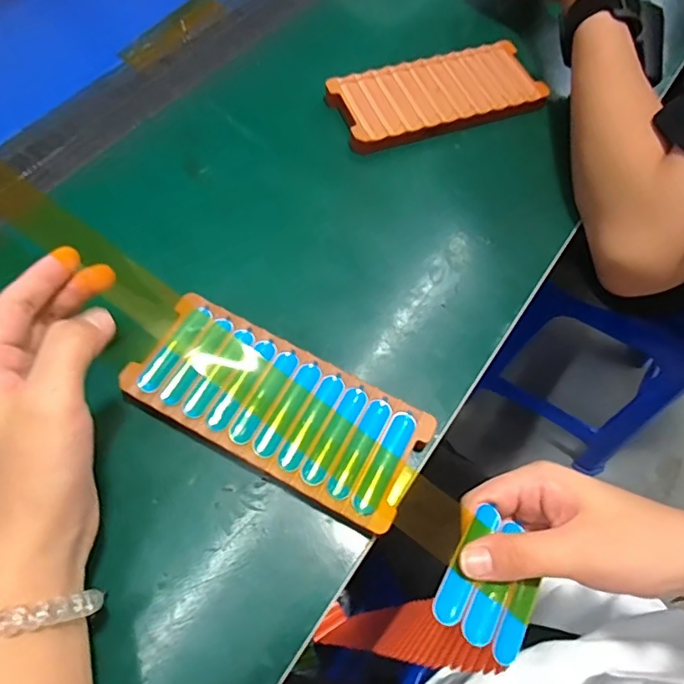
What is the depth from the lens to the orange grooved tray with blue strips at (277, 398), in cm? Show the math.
Opposite edges: (153, 347), (413, 479)
Real size parallel to the image plane ~ 17.3 cm
Size in the image = sqrt((413 - 153)**2 + (479 - 347)**2) = 292 px
Focal length ~ 520 px
Distance = focal length * real size / size in the image = 520 * 17.3 / 292 = 30.8 cm
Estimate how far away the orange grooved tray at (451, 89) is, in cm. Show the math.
Opposite edges: (348, 129), (546, 85)
Real size parallel to the image plane ~ 17.0 cm
Size in the image = sqrt((546 - 348)**2 + (129 - 85)**2) = 203 px
Distance = focal length * real size / size in the image = 520 * 17.0 / 203 = 43.5 cm
